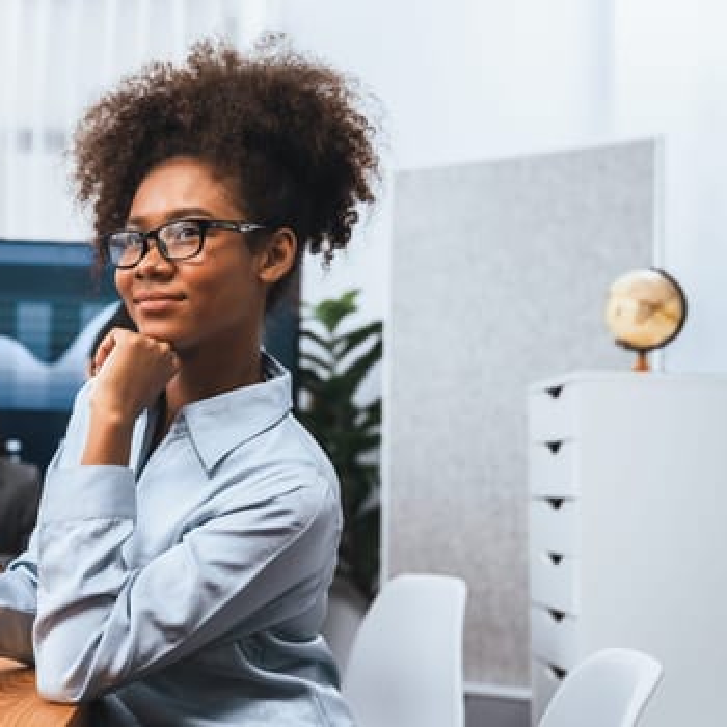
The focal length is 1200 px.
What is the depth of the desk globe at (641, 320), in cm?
294.3
